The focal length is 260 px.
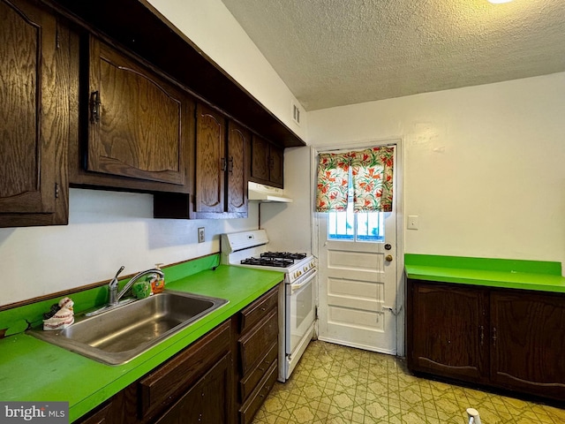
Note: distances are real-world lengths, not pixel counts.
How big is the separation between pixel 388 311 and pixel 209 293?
1843mm

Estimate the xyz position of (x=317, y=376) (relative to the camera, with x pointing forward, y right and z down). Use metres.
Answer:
(2.12, 0.29, 1.37)

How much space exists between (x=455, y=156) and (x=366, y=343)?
1975 mm

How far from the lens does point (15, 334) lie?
3.35 feet

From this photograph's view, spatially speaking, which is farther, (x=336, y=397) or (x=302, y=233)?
(x=302, y=233)

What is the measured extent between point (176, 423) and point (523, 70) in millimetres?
3214

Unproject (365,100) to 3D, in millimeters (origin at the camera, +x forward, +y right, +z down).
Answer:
(2562, 828, -1120)

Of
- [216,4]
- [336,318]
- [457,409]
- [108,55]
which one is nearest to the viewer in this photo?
[108,55]

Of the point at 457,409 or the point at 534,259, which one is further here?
the point at 534,259

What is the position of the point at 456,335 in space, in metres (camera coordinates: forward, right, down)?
(2.01, 1.37, 0.97)

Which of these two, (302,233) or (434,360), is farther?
(302,233)

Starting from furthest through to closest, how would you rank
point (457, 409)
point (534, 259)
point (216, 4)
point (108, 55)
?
point (534, 259) → point (457, 409) → point (216, 4) → point (108, 55)

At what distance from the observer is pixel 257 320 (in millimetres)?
1645

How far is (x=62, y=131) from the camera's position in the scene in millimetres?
908

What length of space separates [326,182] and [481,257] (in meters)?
1.53

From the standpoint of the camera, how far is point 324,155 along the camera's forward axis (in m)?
2.72

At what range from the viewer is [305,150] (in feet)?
9.28

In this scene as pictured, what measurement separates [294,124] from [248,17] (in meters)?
1.05

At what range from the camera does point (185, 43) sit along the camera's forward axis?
113 centimetres

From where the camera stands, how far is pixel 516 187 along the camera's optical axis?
2.15 m

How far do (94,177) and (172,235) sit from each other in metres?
0.86

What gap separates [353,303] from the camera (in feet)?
8.65

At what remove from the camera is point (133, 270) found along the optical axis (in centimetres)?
154
